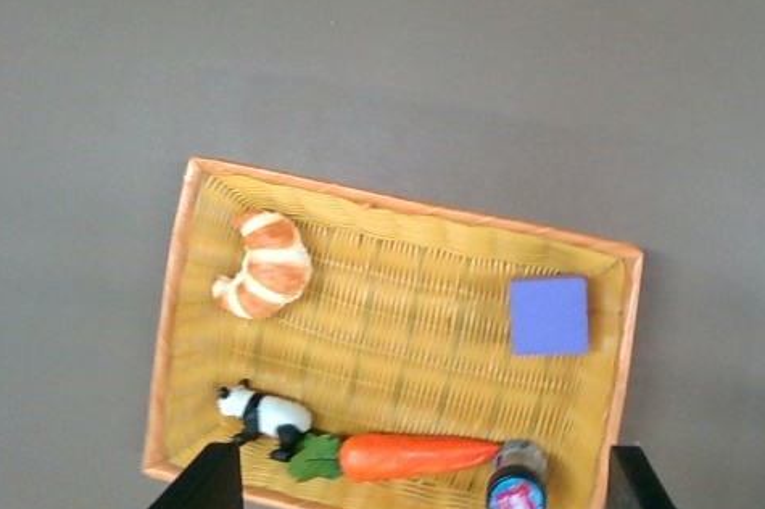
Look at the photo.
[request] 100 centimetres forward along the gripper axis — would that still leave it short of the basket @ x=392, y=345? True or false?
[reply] false
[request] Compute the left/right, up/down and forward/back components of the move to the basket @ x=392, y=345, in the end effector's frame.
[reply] 5.7 centimetres left / 6.6 centimetres down / 41.4 centimetres forward
